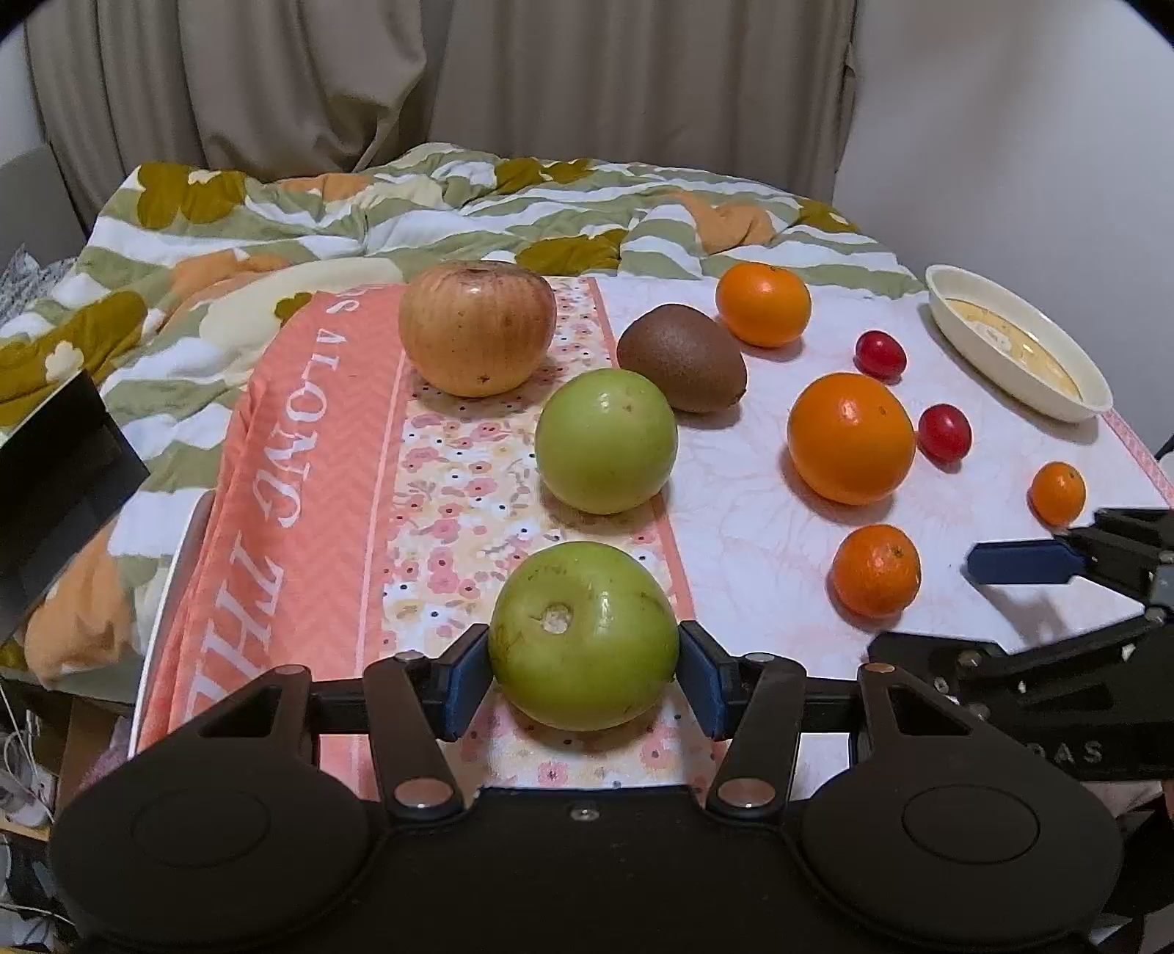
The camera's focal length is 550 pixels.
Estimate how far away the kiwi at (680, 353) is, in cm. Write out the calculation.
True size ≈ 6.1 cm
Edge pixels: (637, 318), (739, 401)
Apparent size = √((739 - 637)² + (401 - 318)²) = 132 px
Distance = focal length · true size / apparent size = 550 · 6.1 / 132 = 25.4 cm
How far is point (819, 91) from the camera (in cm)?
105.2
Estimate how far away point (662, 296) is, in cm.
33.4
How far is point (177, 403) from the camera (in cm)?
52.2
